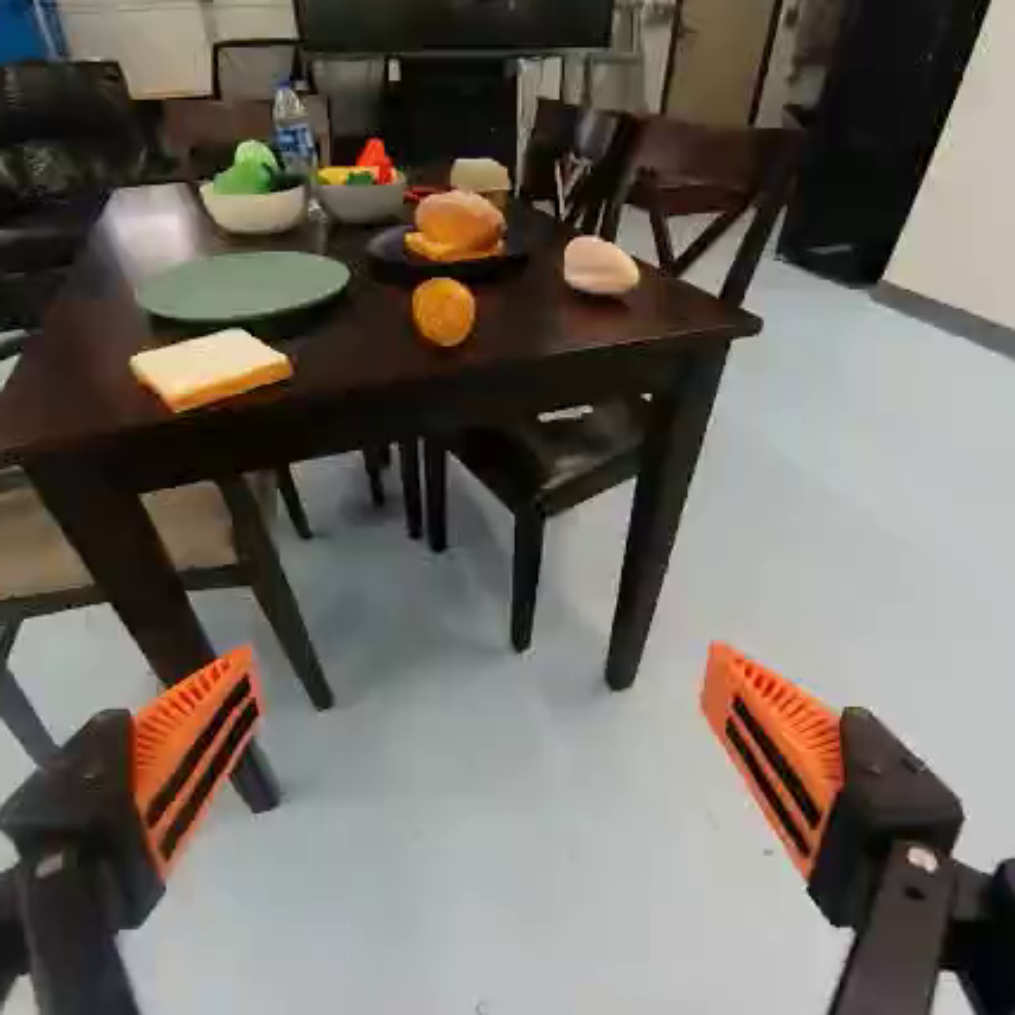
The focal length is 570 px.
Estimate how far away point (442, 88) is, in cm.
299.6
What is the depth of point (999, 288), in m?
2.435
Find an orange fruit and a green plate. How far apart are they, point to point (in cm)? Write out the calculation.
Orange fruit: pixel (442, 302), depth ~ 57.2 cm
Green plate: pixel (266, 283), depth ~ 70.7 cm
Difference in the image plane ~ 24.9 cm
Depth difference = 70.7 - 57.2 = 13.5 cm
Total distance = sqrt(difference in the image plane**2 + depth difference**2) = sqrt(24.9**2 + 13.5**2) = 28.3 cm
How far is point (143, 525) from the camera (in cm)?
55.8
